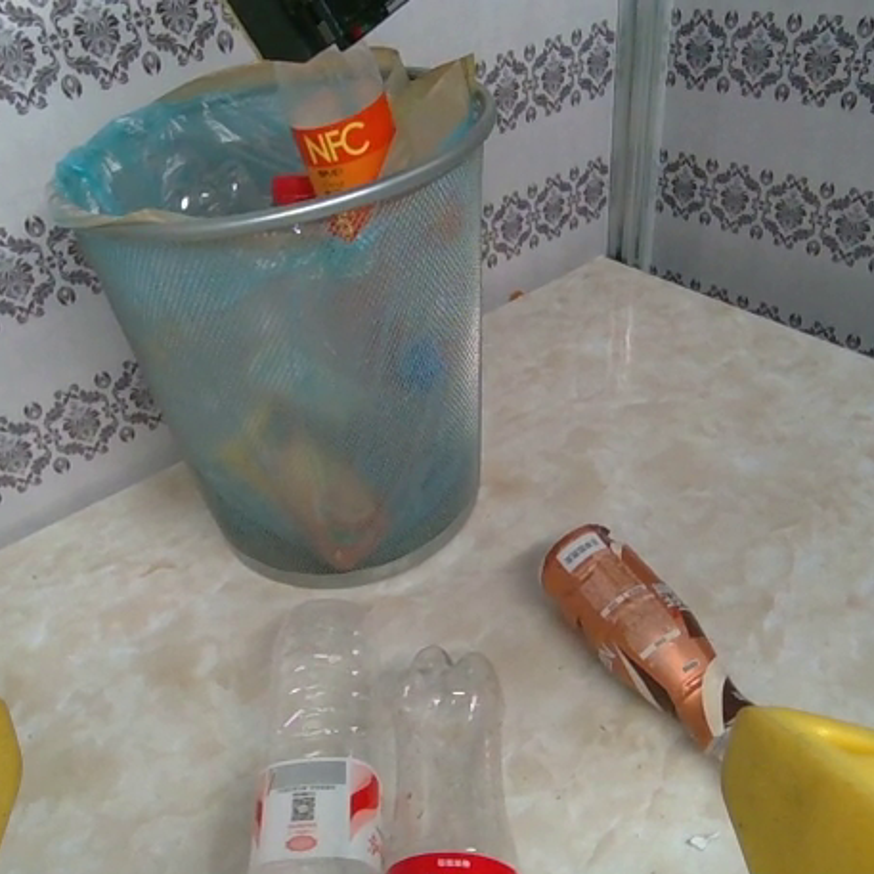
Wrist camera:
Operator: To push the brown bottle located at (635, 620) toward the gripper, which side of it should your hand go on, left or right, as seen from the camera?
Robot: right
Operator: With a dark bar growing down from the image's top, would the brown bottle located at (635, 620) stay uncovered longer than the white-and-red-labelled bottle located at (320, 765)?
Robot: no
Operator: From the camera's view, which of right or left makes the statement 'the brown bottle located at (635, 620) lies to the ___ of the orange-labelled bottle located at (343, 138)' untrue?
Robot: left
